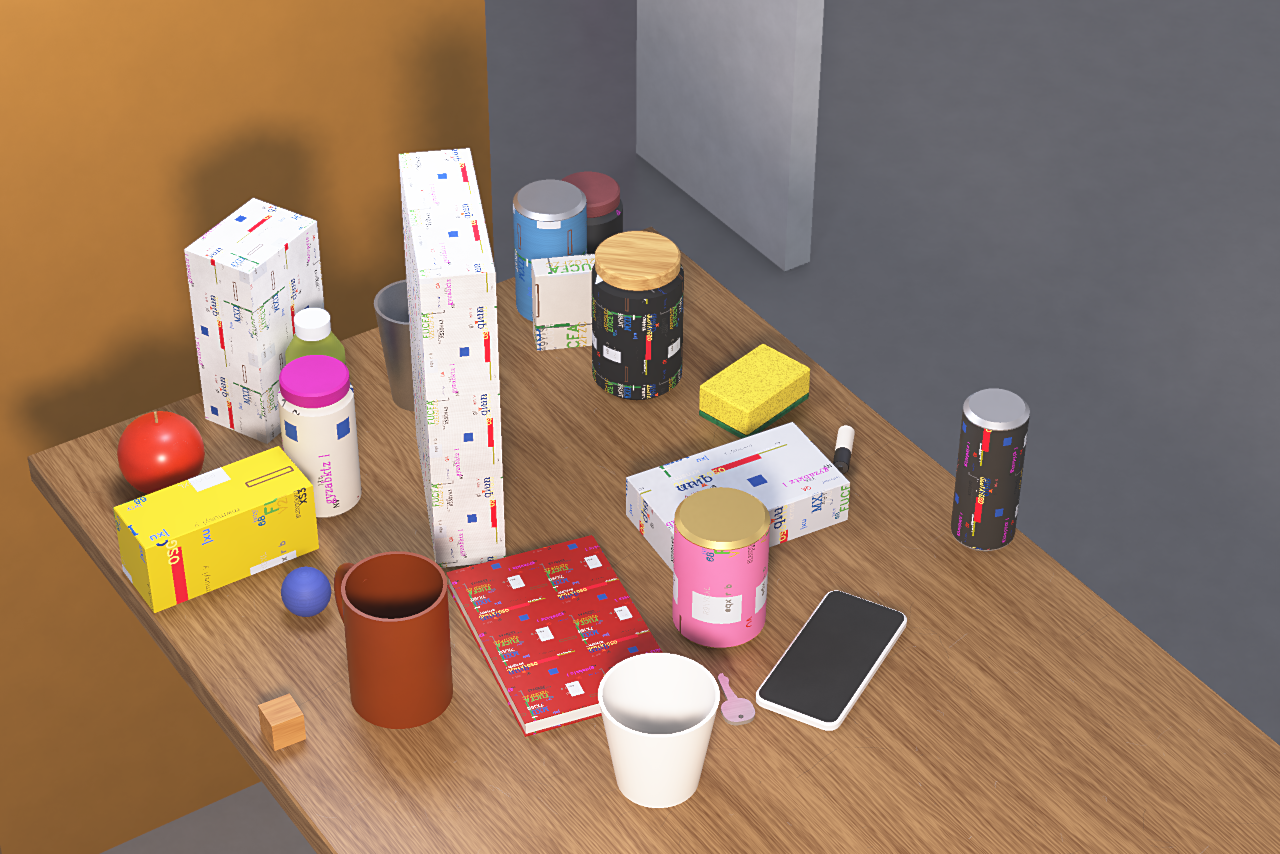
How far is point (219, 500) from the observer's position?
205.7cm

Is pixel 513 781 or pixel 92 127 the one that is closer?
pixel 513 781

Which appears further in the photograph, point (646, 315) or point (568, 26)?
point (568, 26)

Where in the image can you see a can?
(989, 469)

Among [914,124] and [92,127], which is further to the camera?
[914,124]

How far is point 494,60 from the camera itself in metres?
4.44

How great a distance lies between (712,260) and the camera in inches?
155.85

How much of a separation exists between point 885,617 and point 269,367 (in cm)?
56.7

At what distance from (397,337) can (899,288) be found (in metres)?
1.81

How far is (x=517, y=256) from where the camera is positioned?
2.33m

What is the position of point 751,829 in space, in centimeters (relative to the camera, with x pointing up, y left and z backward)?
(-29.3, -8.1, -187.2)

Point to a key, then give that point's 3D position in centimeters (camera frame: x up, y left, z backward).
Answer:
(735, 705), at (-21.3, -7.3, -196.8)

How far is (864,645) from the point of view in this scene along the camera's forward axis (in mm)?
2015

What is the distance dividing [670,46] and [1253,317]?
0.98m

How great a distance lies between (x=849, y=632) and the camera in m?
2.03

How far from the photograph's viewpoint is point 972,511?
2.09 m

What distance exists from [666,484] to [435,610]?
29.2 cm

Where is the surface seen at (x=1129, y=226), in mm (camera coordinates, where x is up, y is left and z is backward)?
(314, -768, -4039)

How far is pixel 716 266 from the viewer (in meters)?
3.95
